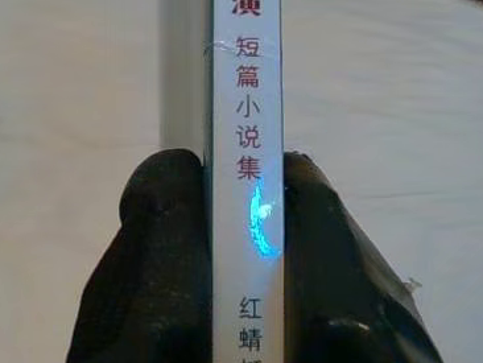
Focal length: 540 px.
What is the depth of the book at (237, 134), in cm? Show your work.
Real size ≈ 1.0 cm
Edge pixels: (211, 134), (282, 134)
Size in pixels = 282 - 211 = 71 px
Distance = focal length * real size / size in pixels = 540 * 1.0 / 71 = 7.6 cm
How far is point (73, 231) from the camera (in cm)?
36.0
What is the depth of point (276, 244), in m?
0.072
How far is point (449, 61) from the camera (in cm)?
53.1
